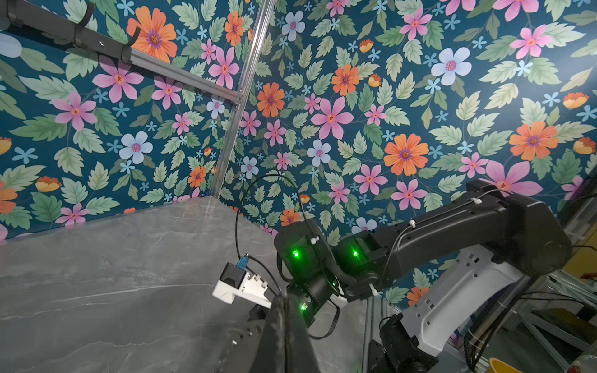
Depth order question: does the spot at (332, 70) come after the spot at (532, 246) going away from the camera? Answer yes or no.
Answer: yes
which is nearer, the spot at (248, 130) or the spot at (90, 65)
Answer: spot at (90, 65)
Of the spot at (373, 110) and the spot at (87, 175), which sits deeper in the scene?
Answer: spot at (373, 110)
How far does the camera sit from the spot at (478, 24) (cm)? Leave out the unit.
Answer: 53.6
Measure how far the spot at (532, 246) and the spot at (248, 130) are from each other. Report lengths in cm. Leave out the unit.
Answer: 81.5
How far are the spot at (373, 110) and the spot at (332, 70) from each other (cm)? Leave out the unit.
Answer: 18.8
